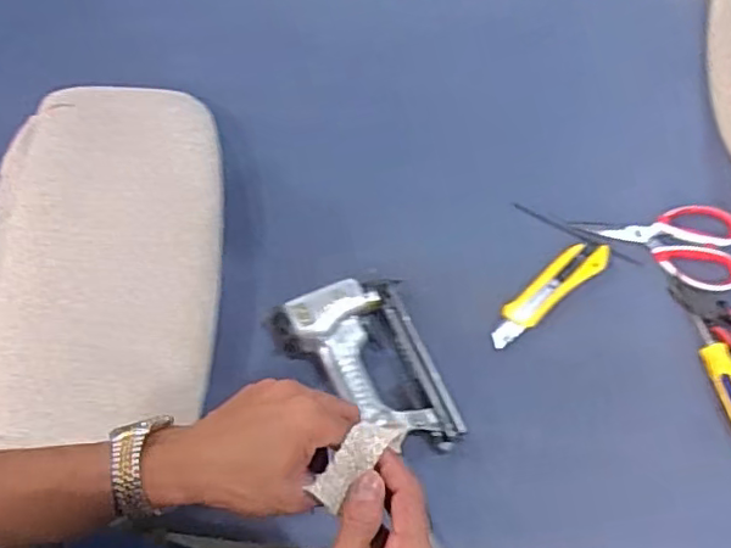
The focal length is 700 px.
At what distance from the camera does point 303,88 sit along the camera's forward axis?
94.4cm

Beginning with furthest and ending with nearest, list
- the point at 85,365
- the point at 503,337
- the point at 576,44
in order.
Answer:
the point at 576,44, the point at 503,337, the point at 85,365

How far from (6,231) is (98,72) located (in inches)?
12.75

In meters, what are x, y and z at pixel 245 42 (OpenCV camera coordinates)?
(-0.161, -0.312, 0.940)

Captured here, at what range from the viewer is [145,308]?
66.7 centimetres

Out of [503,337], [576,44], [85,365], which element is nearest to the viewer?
[85,365]

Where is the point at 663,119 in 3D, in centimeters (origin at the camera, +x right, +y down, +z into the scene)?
(37.2, -19.3, 87.3)

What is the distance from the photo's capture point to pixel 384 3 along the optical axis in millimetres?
934

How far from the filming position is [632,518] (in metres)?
0.680

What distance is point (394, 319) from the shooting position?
28.65 inches

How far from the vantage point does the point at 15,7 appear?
975mm

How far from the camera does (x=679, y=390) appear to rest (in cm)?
73.1

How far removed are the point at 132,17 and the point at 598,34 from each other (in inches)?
24.63

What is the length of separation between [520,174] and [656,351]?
274 millimetres

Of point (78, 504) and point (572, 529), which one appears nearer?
point (78, 504)

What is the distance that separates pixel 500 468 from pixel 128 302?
397 mm

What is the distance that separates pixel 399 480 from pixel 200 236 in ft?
1.271

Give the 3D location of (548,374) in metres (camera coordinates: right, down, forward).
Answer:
(0.191, 0.105, 0.726)

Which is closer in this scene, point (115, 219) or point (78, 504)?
point (78, 504)

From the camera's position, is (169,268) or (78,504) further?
(169,268)

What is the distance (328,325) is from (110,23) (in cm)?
55.8

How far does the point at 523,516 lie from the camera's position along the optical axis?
67.7 centimetres

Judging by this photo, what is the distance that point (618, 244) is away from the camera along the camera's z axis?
0.790 meters
